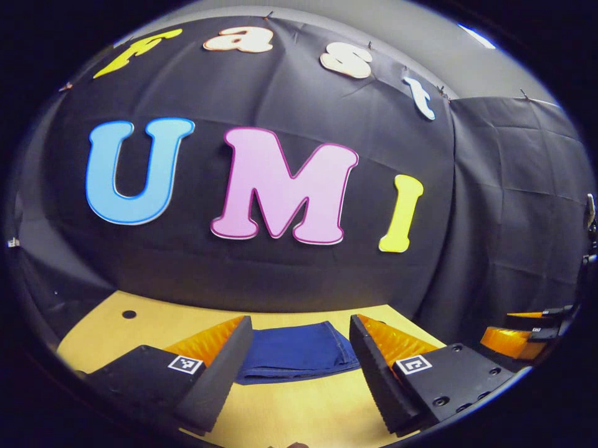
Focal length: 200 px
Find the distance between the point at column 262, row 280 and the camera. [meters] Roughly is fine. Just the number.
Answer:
0.50
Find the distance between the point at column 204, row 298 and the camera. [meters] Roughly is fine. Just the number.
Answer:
0.46
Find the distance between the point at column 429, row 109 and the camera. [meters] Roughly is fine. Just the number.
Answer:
0.59
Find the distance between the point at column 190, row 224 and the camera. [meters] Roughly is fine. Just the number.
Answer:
0.40
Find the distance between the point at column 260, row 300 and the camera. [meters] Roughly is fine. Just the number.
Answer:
0.51
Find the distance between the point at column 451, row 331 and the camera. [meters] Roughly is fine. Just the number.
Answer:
0.53
